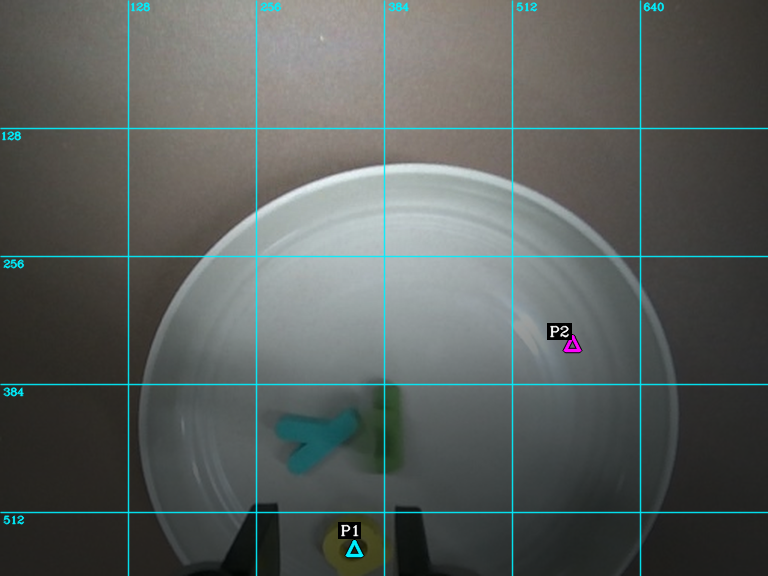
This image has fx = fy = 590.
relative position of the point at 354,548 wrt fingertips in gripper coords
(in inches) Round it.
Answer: right 0 inches, then down 2 inches, then forward 3 inches
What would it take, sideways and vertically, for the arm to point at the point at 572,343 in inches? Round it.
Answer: right 3 inches, then up 2 inches
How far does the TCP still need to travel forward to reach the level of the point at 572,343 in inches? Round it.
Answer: 3 inches
